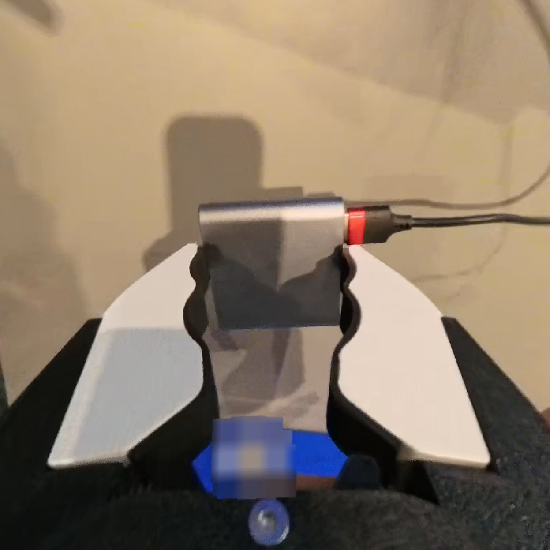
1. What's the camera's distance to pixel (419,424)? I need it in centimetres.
approximately 6.7 centimetres
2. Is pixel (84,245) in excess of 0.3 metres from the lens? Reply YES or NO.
NO
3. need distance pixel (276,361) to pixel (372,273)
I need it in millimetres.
approximately 171 millimetres
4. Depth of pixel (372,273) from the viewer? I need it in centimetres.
approximately 10.8 centimetres
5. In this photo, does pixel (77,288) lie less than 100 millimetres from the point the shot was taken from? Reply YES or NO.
NO
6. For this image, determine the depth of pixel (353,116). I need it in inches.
approximately 7.0 inches
